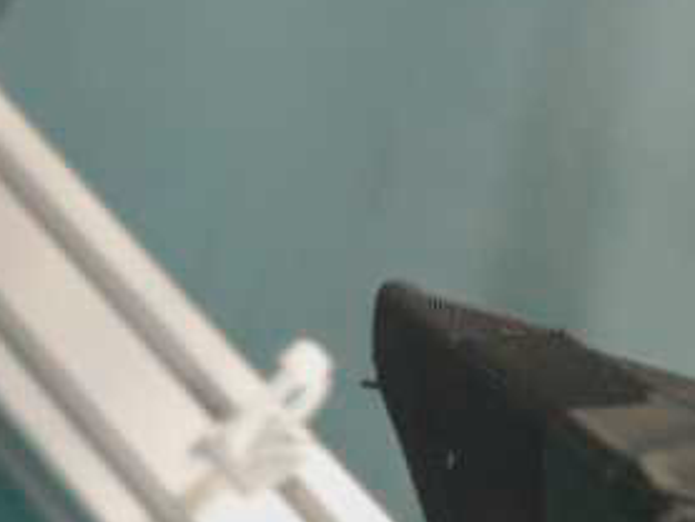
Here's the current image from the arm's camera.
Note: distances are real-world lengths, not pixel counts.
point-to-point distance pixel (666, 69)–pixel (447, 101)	8.4cm
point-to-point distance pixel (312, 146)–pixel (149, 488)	14.7cm
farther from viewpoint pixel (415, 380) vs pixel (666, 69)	pixel (666, 69)
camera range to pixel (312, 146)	48.5cm
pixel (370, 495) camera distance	42.1cm
